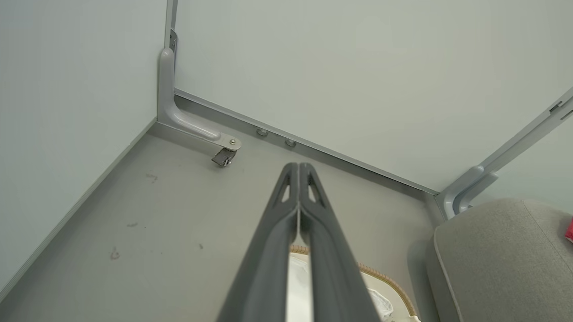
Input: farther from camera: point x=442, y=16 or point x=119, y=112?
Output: I think point x=442, y=16.
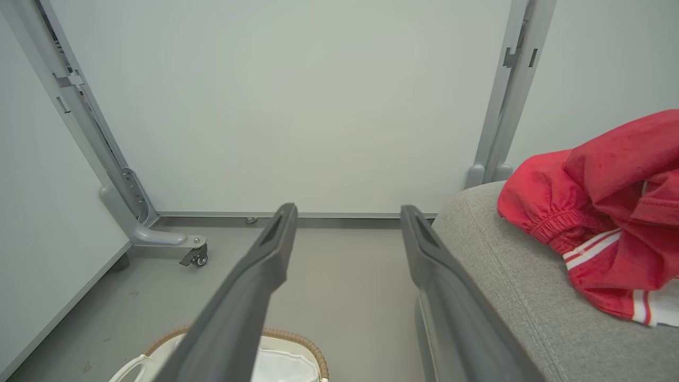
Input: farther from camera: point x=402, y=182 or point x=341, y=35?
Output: I think point x=402, y=182.
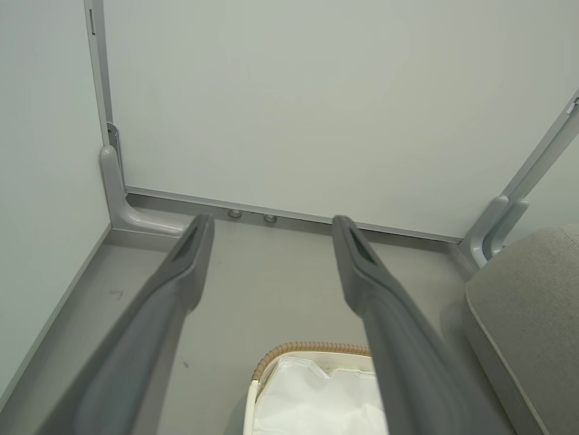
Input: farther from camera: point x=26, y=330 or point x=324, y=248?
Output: I think point x=324, y=248.
